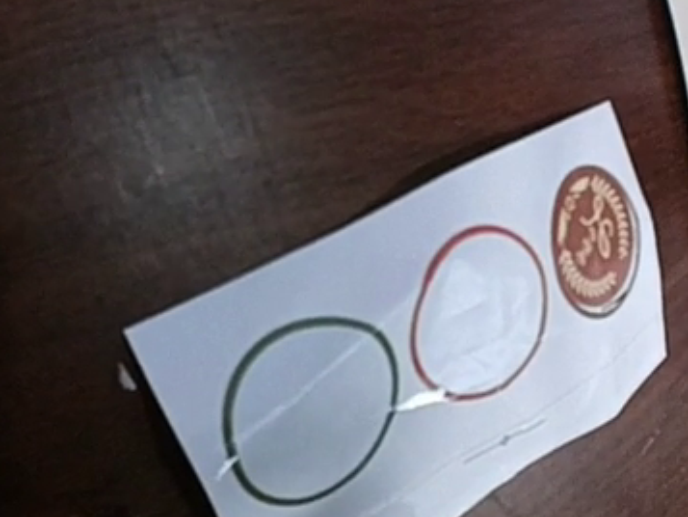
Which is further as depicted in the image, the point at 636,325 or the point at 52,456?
the point at 636,325

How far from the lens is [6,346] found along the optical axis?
86 mm

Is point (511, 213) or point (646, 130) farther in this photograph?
point (646, 130)

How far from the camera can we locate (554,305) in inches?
4.95

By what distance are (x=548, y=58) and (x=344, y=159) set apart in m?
0.055

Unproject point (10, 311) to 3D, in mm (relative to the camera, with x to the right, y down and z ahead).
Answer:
(-49, 8, 87)

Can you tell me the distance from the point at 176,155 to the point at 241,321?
0.028 m

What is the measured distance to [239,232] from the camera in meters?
0.102

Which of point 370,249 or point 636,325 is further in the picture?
point 636,325

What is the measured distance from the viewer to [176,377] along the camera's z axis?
0.312ft

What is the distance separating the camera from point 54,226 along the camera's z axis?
0.089 meters

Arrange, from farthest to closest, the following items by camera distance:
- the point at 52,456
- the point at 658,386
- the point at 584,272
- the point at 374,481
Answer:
the point at 658,386
the point at 584,272
the point at 374,481
the point at 52,456

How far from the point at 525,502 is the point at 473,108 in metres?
0.084

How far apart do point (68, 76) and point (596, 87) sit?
0.363ft

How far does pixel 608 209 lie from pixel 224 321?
0.087 metres

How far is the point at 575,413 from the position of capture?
0.442 ft

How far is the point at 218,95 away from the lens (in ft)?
0.325

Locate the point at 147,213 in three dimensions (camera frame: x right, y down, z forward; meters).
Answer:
(-0.030, -0.007, 0.095)

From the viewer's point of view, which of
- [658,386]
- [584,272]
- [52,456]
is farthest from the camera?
[658,386]

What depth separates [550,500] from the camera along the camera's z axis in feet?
0.445

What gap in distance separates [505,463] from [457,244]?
4.9 cm

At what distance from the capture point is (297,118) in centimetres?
10.5

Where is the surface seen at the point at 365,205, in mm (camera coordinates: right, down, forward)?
(4, -9, 111)
